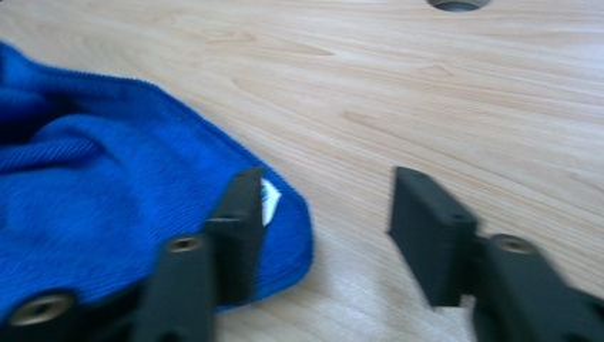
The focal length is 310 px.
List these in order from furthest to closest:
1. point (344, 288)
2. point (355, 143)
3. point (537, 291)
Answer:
point (355, 143), point (344, 288), point (537, 291)

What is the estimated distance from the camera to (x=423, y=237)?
0.079 metres

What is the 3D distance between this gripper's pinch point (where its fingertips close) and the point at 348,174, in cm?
5.5

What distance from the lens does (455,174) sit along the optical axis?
0.155m

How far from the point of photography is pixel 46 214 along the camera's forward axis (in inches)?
6.51

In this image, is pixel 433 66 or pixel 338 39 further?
pixel 338 39

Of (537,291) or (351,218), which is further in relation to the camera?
(351,218)

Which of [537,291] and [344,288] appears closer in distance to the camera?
[537,291]

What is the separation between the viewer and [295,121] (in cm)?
19.4

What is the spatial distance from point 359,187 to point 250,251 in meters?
0.093

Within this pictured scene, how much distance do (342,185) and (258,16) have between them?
200 mm

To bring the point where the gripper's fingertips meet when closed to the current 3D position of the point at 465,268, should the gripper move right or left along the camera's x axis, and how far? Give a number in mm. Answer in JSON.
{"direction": "right", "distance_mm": 29}

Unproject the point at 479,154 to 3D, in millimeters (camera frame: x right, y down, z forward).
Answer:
(92, -8, 159)

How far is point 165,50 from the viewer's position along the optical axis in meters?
0.271

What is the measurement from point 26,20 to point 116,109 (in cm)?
27.9

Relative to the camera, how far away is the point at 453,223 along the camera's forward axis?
6.9 cm

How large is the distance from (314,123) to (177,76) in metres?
0.128

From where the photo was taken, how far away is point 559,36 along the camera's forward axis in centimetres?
20.2

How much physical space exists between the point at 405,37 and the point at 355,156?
0.381 ft

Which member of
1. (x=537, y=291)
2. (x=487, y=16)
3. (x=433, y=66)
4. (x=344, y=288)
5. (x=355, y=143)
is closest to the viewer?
(x=537, y=291)

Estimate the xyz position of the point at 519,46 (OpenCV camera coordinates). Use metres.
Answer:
(0.144, -0.082, 0.203)

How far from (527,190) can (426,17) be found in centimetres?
15.9

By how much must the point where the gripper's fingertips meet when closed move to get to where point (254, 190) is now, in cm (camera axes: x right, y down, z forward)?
(-2.2, -0.1, -2.8)

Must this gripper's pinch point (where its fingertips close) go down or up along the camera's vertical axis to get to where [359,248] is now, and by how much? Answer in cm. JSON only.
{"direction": "down", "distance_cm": 2.9}

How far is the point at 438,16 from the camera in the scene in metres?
0.237

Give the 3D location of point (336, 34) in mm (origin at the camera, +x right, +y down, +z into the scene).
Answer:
(28, -107, 243)

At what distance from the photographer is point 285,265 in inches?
4.66
